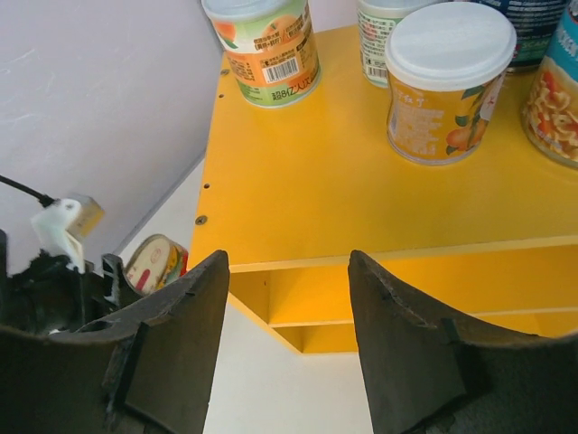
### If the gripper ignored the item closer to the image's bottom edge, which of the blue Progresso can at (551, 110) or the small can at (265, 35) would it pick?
The small can

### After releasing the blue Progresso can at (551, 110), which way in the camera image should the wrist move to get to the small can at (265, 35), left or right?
Left

